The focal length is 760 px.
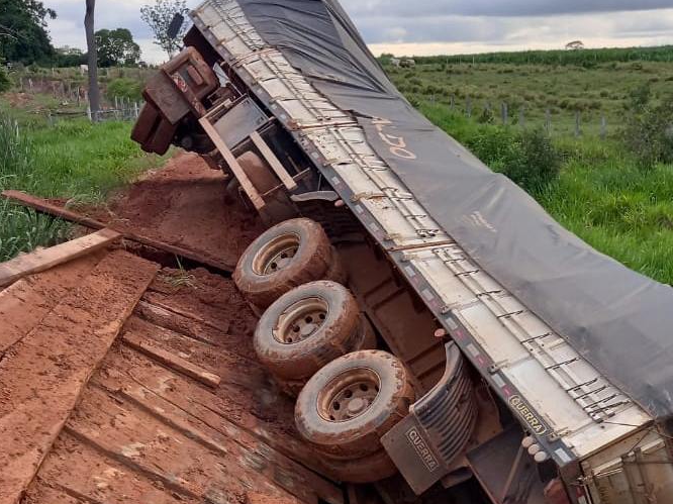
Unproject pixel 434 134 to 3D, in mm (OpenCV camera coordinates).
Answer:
(1201, -1436, 9447)

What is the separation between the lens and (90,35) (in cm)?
2583

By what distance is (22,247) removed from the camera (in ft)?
23.3

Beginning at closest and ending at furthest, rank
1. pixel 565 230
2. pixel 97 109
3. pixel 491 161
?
pixel 565 230, pixel 491 161, pixel 97 109

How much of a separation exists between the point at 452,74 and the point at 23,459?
4147 centimetres

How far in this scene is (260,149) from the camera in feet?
27.6

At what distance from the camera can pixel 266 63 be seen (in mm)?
9791

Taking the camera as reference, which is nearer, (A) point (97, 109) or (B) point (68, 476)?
(B) point (68, 476)

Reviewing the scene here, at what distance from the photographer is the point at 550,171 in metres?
13.8

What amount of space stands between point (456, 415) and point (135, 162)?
344 inches

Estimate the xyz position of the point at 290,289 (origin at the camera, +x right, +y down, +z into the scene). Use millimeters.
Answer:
(-407, 334, 6810)

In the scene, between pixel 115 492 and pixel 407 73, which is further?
pixel 407 73

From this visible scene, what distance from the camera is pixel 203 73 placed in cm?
1005

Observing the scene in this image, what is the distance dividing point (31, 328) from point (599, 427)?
3833mm

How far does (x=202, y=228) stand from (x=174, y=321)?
2.42 m

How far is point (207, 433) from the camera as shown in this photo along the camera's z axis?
5.53m

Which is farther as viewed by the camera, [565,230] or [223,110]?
[223,110]

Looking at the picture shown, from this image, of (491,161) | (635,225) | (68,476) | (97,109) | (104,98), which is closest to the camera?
(68,476)

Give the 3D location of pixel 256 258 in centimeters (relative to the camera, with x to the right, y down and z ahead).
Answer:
(-76, 6, 734)

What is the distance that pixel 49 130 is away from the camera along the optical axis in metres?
16.6

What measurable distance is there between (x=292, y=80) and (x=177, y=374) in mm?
4613

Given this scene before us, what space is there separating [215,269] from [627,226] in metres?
6.79

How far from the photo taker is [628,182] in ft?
43.9
